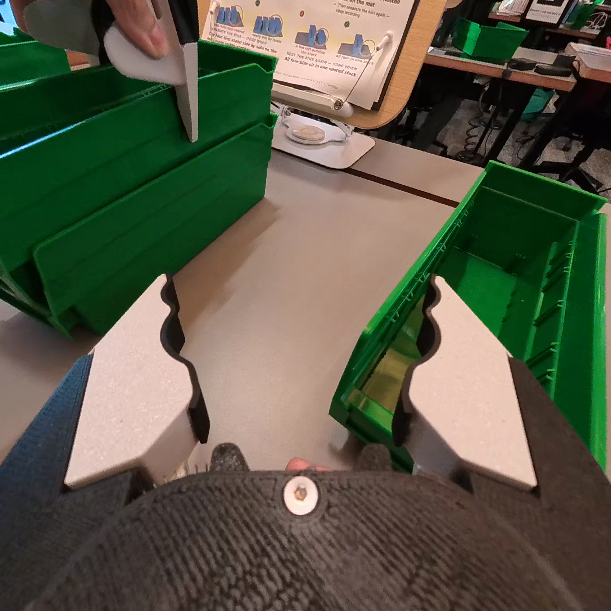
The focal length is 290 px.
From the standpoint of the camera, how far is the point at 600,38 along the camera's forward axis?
163.9 centimetres

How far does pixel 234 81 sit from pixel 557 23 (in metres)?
2.516

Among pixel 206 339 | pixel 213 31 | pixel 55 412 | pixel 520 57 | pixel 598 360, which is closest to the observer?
pixel 55 412

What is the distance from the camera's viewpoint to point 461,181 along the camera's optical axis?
486 millimetres

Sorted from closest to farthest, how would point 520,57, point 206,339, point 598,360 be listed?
point 598,360 < point 206,339 < point 520,57

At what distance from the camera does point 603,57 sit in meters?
1.259

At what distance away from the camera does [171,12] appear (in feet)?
0.556

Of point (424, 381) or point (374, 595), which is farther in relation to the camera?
point (424, 381)

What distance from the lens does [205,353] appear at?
0.788 ft

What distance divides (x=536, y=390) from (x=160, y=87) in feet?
1.231

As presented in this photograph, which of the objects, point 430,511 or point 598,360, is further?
point 598,360

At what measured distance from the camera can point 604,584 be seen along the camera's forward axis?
46 millimetres

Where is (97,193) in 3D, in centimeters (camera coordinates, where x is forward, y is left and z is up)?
(17.6, 13.1, 7.1)

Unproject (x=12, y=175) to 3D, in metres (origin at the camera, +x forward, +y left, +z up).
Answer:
(0.130, 0.137, 0.061)

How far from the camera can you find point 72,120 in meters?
0.221

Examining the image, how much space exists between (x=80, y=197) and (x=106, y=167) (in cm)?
2.5

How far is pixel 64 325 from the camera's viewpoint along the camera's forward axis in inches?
7.83

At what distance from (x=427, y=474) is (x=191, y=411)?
5.8cm

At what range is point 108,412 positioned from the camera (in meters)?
0.067

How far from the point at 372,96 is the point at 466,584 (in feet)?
1.433

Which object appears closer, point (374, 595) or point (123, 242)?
point (374, 595)

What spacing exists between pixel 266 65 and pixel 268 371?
0.293 meters

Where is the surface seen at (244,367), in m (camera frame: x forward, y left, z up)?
(0.237, 0.050, -0.049)
